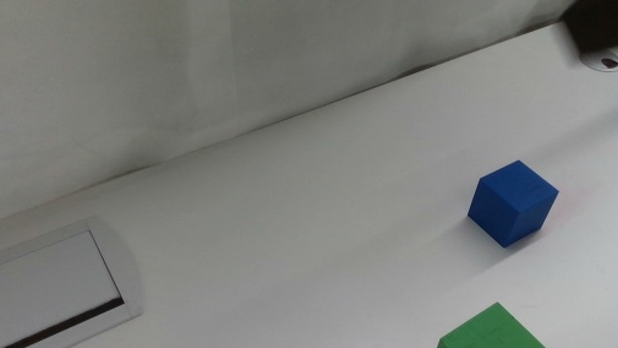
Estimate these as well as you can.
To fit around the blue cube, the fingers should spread 2.7 in.
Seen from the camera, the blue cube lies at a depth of 17.7 in.
